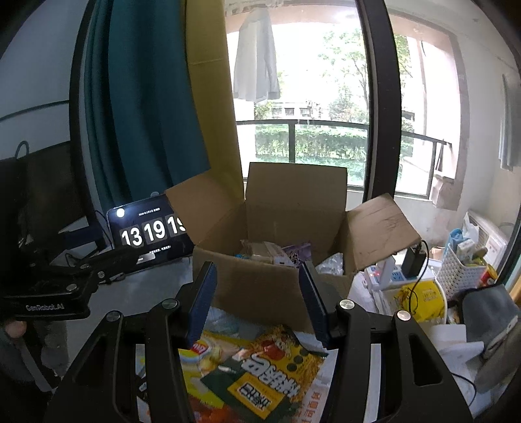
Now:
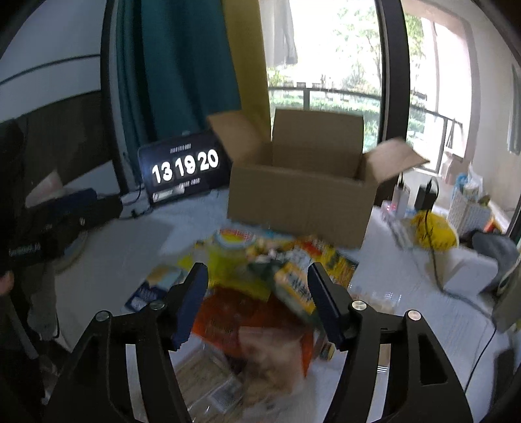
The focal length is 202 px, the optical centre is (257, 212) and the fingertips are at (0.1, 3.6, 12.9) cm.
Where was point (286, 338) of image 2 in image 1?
out of view
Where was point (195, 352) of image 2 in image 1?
out of view
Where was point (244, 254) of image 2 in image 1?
[198, 369]
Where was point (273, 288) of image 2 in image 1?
[226, 399]
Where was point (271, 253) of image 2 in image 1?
[226, 363]
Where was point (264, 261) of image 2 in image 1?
[218, 373]
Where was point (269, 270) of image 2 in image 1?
[222, 383]
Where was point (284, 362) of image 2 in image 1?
out of view
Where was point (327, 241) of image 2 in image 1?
[293, 337]
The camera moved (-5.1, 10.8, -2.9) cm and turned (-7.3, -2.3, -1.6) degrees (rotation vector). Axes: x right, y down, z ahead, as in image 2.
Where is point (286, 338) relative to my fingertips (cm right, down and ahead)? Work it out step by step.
In image 1: out of view, so can't triangulate
Estimated depth ~ 17.3 cm
Right of the camera ~ 3.0 cm
Down from the camera ~ 12.8 cm
From the fingertips = (right, down, depth) - fingertips = (3.0, 12.8, 17.3) - (0.1, 3.6, 12.9) = (2.9, 9.2, 4.4) cm
Between the fingers? no
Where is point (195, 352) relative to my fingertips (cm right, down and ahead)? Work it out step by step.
In image 1: out of view, so can't triangulate
Estimated depth ~ 18.9 cm
Right of the camera ~ -7.4 cm
Down from the camera ~ 16.7 cm
From the fingertips = (right, down, depth) - fingertips = (-7.4, 16.7, 18.9) - (0.1, 3.6, 12.9) = (-7.5, 13.1, 6.0) cm
Between the fingers? no
